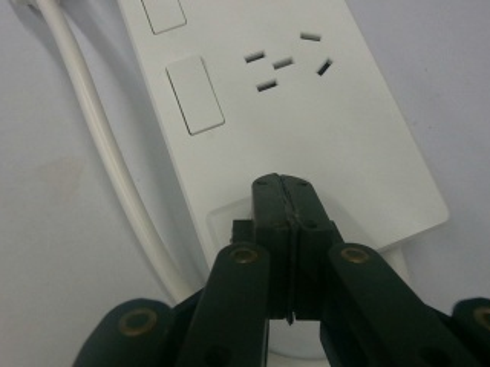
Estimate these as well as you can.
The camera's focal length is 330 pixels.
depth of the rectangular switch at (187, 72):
12.5 cm
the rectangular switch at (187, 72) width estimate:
1.4 cm
